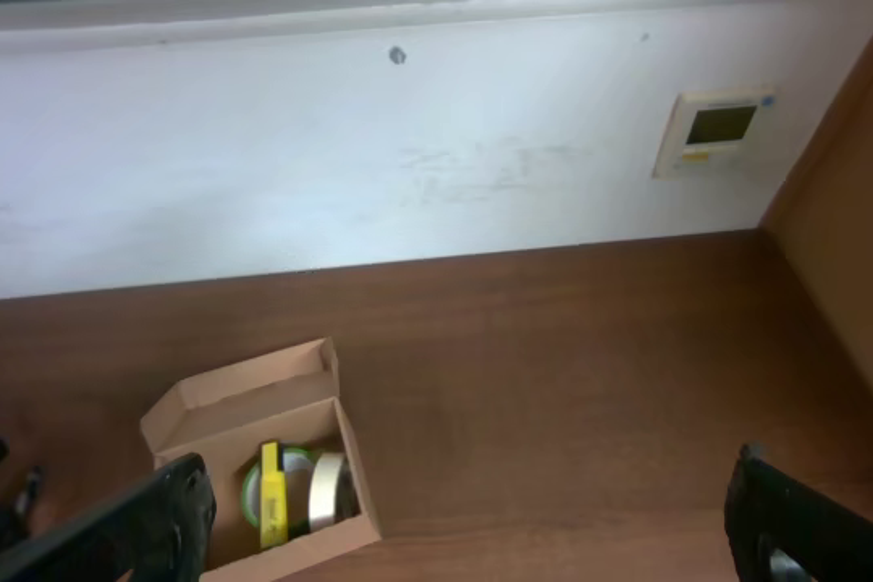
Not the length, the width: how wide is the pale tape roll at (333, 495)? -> 4.5 cm
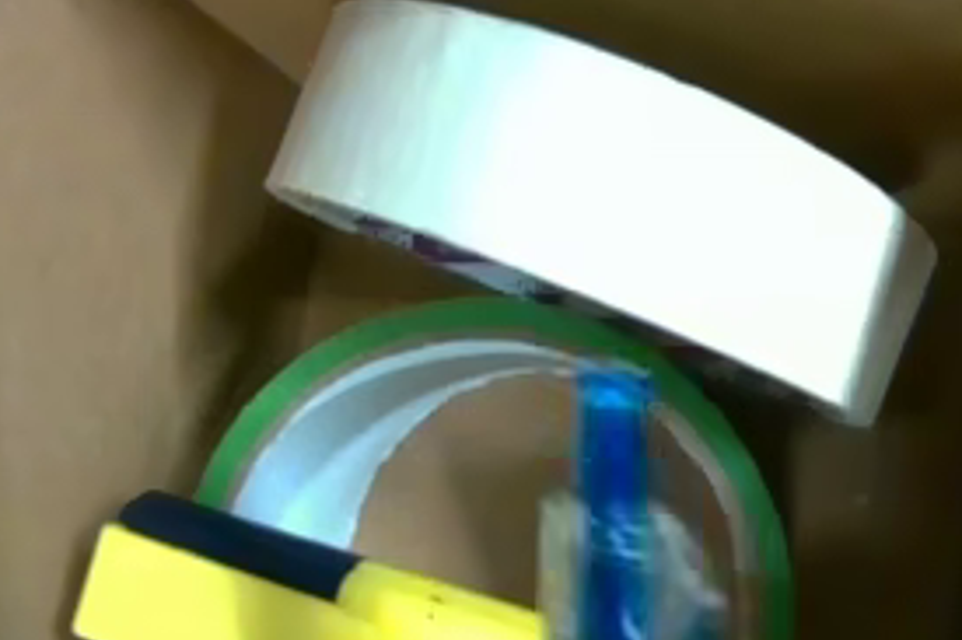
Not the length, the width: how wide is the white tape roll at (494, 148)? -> 2.5 cm
